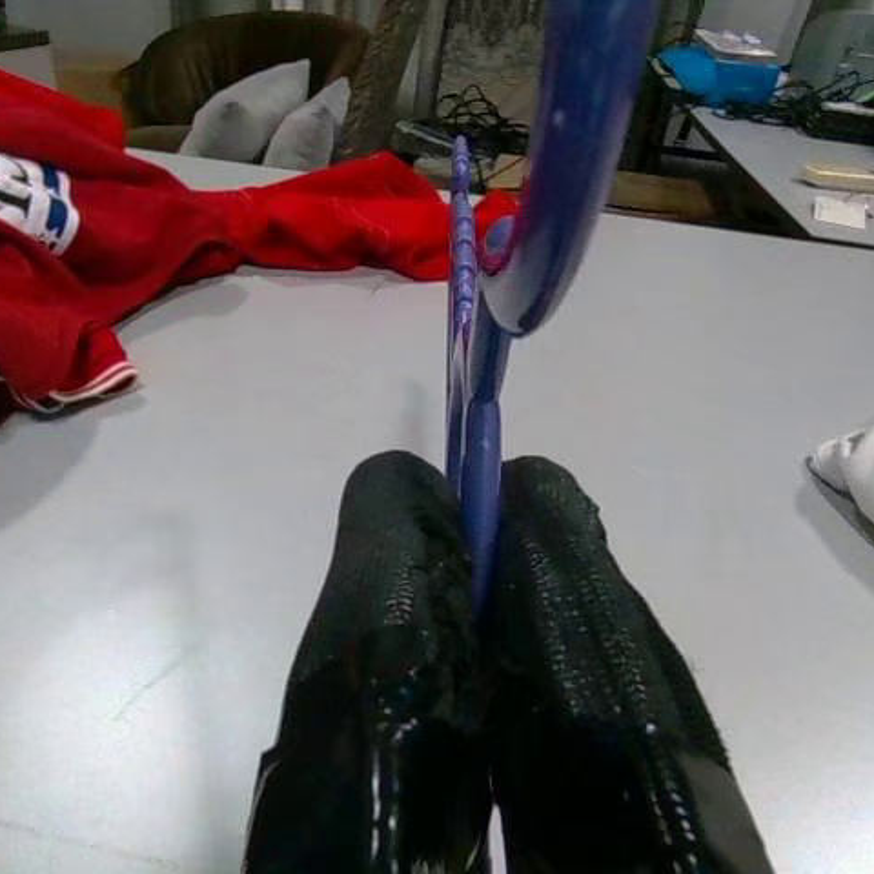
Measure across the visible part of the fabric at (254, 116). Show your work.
Physical size ≈ 12.1 cm
Edge pixels: (226, 88), (272, 134)
Size in the image = √((272 − 226)² + (134 − 88)²) = 65 px
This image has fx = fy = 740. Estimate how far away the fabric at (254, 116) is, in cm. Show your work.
Distance from the camera = focal length × physical size ÷ size in the image = 740 × 12.1 ÷ 65 = 137.8 cm
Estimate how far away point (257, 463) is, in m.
0.323
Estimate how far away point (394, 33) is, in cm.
123.6
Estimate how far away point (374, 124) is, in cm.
133.7
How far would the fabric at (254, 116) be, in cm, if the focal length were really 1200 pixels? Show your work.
Distance from the camera = focal length × physical size ÷ size in the image = 1200 × 12.1 ÷ 65 = 223.4 cm
